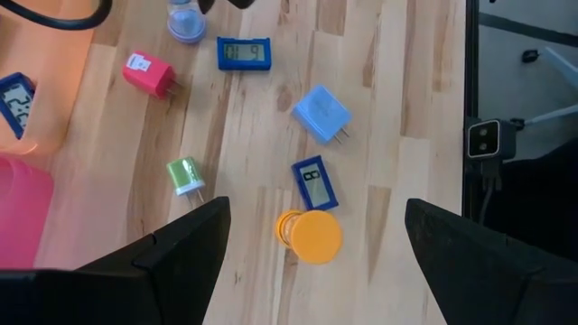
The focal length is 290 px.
Q1. Length of the small blue clock located at column 244, row 54 (longest side)? I need it in cm. Roughly is fine. Leave out the unit.
A1. 6

Q2. Need depth of the small blue clock located at column 244, row 54 from the camera. I need it in cm. Roughly is fine. Leave out the unit.
A2. 34

